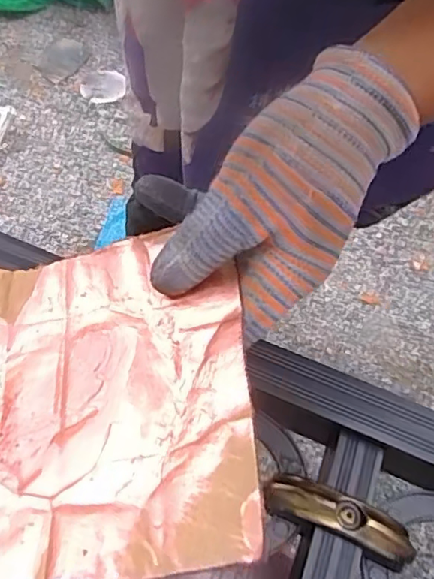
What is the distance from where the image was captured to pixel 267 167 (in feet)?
0.737

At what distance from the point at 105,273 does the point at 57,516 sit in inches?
4.55

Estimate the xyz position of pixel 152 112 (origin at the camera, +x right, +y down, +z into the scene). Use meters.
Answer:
(-0.061, -0.162, 0.507)

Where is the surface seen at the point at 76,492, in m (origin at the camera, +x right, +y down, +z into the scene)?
(-0.056, 0.080, 0.219)

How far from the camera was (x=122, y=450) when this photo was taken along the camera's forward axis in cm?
22.6

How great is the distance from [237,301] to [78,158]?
1055mm

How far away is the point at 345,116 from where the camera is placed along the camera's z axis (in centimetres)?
22.7

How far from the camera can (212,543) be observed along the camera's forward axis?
0.191m

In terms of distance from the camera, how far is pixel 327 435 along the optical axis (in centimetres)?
35.4

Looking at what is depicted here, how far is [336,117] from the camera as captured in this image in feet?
0.745

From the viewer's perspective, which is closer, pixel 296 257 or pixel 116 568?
pixel 116 568

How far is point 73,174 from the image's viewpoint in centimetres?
118.7

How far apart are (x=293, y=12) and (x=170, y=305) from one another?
20.0 centimetres

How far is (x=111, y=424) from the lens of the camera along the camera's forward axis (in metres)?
0.234

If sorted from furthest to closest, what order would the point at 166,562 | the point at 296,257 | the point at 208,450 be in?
1. the point at 296,257
2. the point at 208,450
3. the point at 166,562

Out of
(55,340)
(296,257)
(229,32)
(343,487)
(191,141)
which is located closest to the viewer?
(296,257)

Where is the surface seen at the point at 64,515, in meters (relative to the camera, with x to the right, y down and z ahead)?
(-0.059, 0.087, 0.213)

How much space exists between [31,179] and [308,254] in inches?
41.60

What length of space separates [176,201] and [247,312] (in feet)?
0.237

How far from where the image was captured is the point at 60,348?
26.3 centimetres

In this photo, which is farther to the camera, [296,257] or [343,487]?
[343,487]

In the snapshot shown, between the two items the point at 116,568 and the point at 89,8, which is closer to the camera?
the point at 116,568

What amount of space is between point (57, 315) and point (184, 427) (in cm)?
9.3
